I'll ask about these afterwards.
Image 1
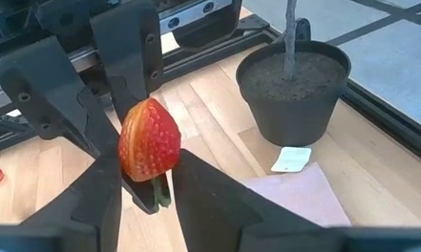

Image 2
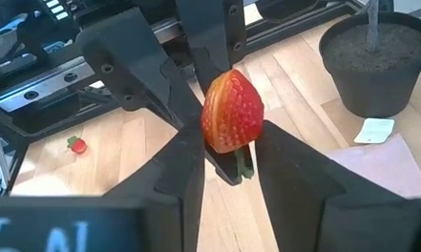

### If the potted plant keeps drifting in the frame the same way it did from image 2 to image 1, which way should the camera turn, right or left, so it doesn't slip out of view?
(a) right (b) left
b

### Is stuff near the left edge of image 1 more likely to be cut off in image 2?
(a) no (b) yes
a

